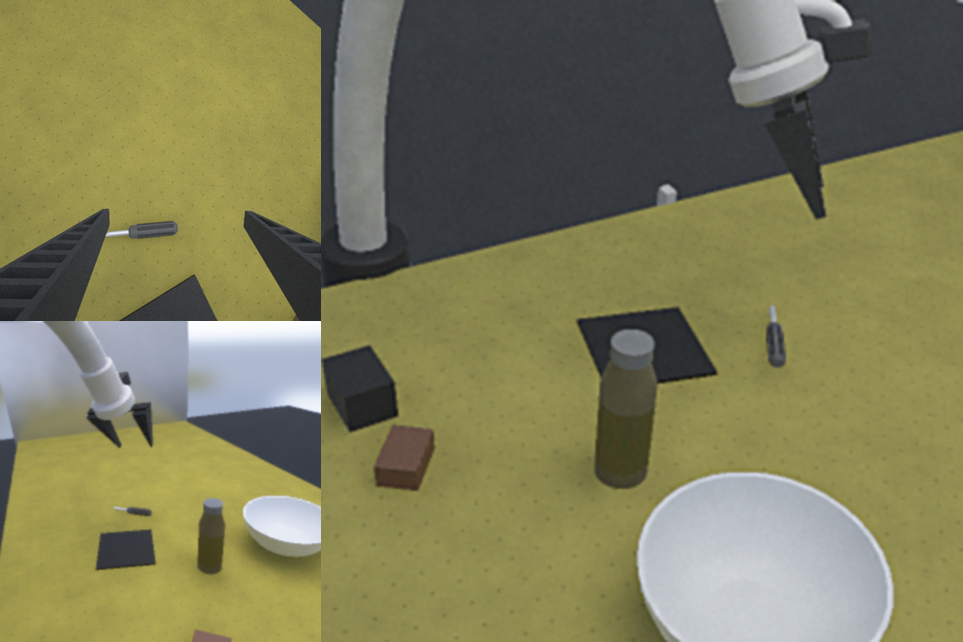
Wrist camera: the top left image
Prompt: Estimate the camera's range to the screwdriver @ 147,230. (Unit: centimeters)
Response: 24.5

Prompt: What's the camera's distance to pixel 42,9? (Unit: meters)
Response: 0.325

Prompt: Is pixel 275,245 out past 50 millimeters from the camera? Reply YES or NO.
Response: YES

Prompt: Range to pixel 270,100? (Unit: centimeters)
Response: 33.8

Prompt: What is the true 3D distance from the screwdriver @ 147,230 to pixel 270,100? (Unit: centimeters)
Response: 27.2

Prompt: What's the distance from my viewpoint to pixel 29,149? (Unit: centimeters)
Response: 26.7

